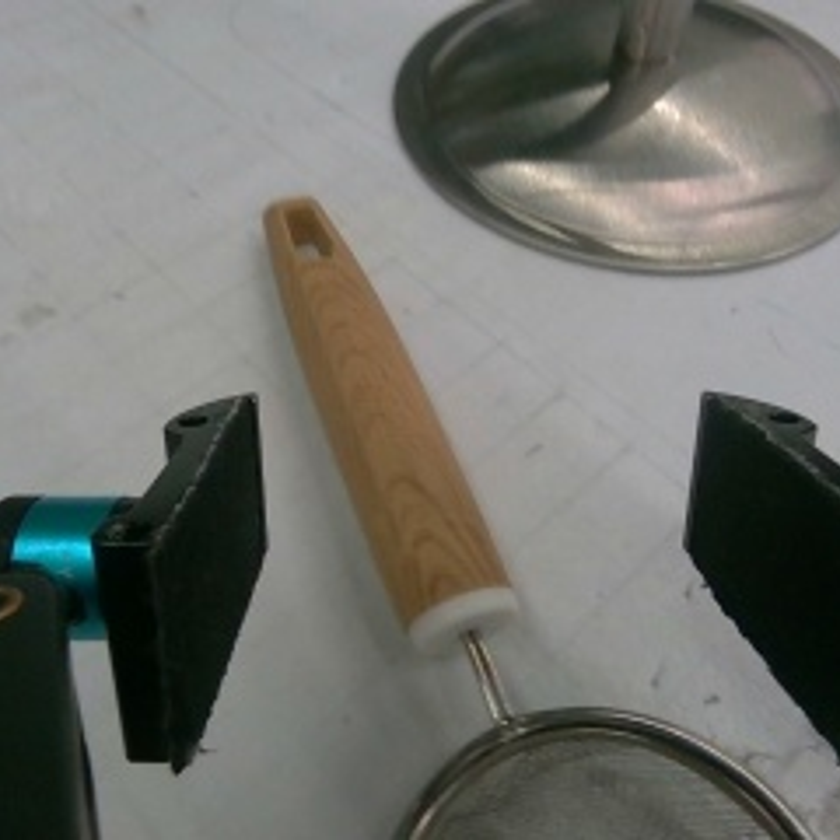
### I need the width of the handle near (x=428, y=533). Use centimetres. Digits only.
2.1

